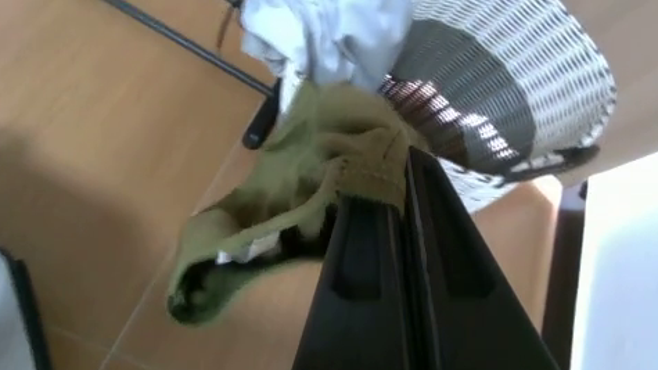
**Question:** Please tell me the depth of the spot at pixel 157,92 as seen from the camera.
a) 336.6cm
b) 170.6cm
c) 86.4cm
d) 43.8cm
**Answer:** c

**Question:** How far apart, point to point, are the spot at pixel 68,342 and the spot at pixel 81,280?
a) 18.8cm
b) 38.5cm
c) 9.2cm
d) 79.0cm
**Answer:** c

**Question:** What is the distance between the camera and the spot at pixel 266,118?
a) 90.5cm
b) 60.3cm
**Answer:** a

**Question:** Next, the distance between the spot at pixel 531,51 and the spot at pixel 425,43.
a) 18.6cm
b) 33.0cm
**Answer:** a

**Question:** how far is it the spot at pixel 624,365 to the spot at pixel 266,118
a) 175.7cm
b) 42.3cm
c) 86.2cm
d) 20.8cm
**Answer:** c

**Question:** Find the depth of the spot at pixel 68,342.
a) 46.6cm
b) 69.2cm
c) 102.8cm
**Answer:** b

